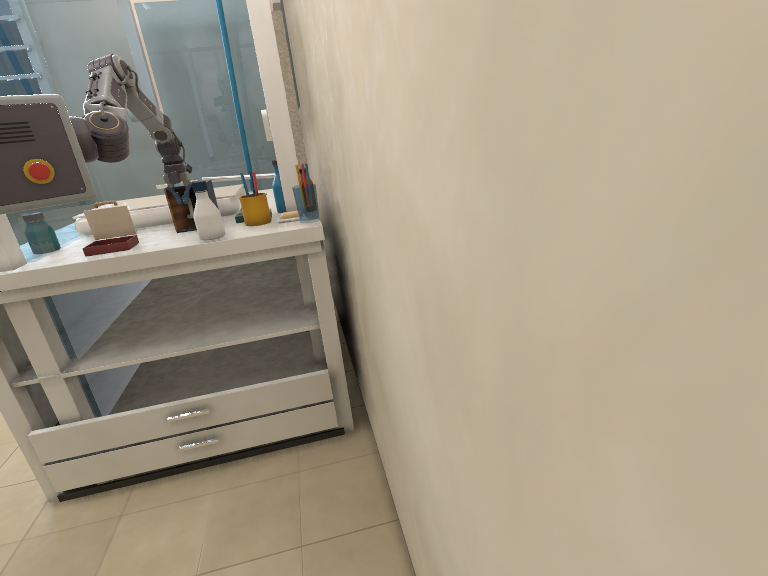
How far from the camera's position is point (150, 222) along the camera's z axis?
1654mm

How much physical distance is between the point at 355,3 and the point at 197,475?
160.2cm

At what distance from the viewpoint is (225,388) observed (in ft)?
5.51

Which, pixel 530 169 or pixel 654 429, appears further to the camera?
pixel 530 169

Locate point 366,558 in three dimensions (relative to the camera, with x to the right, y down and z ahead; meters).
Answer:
(-0.050, 0.767, 1.199)

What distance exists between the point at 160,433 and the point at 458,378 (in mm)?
1419

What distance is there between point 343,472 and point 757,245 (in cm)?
155.3

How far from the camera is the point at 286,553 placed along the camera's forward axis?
1.24 meters

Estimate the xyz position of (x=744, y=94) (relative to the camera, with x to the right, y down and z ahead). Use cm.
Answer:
(10.6, -5.7, 12.5)

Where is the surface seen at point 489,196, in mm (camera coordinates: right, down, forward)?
(75, -65, 301)

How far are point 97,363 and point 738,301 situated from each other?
1.71 m

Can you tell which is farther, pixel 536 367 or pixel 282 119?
pixel 282 119

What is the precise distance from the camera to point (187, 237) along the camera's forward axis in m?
1.43

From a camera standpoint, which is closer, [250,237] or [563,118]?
[563,118]

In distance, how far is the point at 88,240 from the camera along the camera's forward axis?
61.90 inches

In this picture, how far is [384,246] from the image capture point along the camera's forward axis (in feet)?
2.40

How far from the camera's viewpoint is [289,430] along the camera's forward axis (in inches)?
63.10

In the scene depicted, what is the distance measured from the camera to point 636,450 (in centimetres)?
19.8

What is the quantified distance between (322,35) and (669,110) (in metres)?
1.07

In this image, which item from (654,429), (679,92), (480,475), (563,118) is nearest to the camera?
(679,92)

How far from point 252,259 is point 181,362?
849mm

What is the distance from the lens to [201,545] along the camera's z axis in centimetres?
129.4

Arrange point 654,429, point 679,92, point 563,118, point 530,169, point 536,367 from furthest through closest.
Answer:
point 536,367 > point 530,169 > point 563,118 > point 654,429 > point 679,92
